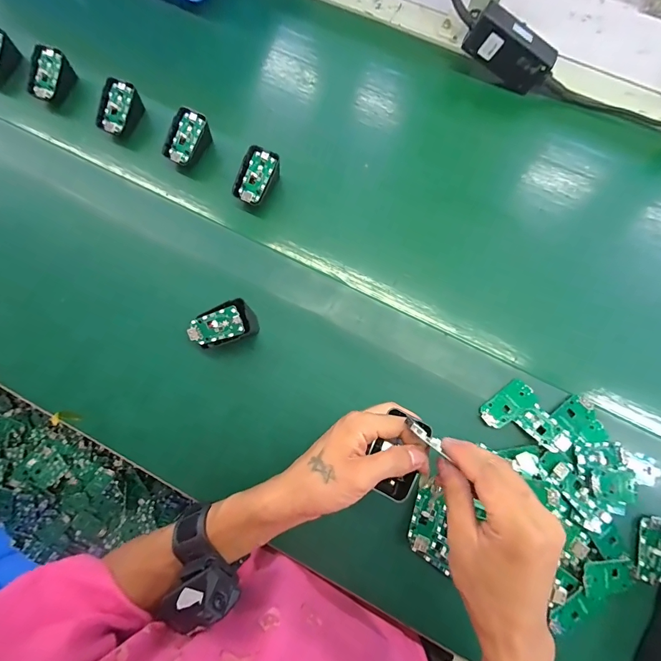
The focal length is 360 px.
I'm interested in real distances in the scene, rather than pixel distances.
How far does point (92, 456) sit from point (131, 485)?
0.318 feet

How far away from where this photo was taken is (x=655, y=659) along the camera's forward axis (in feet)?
1.112

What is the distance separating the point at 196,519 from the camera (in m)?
0.301

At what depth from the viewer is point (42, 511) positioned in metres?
0.698

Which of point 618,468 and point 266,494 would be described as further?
point 618,468

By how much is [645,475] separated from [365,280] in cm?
37.2

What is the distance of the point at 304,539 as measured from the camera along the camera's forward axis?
40.8 centimetres

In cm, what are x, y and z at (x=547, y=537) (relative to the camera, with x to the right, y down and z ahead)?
(13.7, 13.1, 22.5)

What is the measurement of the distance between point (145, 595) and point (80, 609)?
0.051 metres

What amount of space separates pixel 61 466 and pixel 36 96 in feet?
2.114

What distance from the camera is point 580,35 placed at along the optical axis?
539 mm

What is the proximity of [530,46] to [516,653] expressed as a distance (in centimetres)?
62.9

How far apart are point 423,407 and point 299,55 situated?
0.536 meters

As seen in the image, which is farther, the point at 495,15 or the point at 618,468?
the point at 495,15

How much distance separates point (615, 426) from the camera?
0.391 m

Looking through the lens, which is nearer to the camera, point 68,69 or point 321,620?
point 321,620

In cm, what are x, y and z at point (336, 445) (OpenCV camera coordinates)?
(0.5, 9.2, 28.4)

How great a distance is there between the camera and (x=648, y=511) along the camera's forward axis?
14.76 inches

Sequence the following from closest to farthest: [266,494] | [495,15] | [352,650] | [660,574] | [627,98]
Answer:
[266,494] → [352,650] → [660,574] → [495,15] → [627,98]

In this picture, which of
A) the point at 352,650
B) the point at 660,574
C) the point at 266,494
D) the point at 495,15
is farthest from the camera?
the point at 495,15

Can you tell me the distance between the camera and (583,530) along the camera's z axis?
1.184ft

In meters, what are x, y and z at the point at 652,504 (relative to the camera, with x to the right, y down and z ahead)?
(0.341, 0.185, 0.377)

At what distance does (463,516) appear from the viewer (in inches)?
10.15
